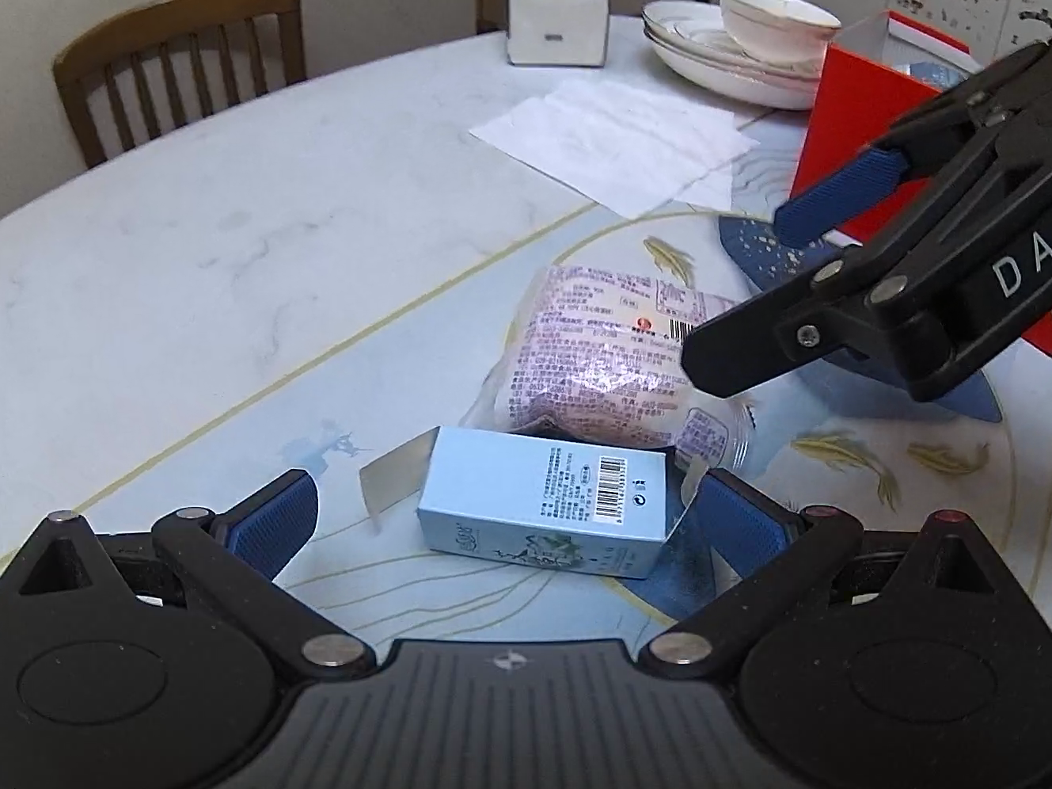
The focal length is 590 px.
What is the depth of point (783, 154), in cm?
38.3
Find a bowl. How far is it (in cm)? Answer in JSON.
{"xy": [745, 36], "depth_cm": 42.1}
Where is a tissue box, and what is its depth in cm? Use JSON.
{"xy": [559, 16], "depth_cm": 45.5}
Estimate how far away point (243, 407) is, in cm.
21.8
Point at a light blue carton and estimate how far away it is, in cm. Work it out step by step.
Pixel: (547, 503)
Edges: (422, 488), (680, 519)
Size in the image = sqrt((680 - 422)^2 + (519 - 488)^2) = 260 px
Actual size ≈ 7.5 cm
Distance from the camera = focal length * actual size / size in the image = 590 * 7.5 / 260 = 17.0 cm
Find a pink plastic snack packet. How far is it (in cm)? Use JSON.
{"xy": [594, 360], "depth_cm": 18.5}
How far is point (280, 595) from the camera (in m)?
0.070
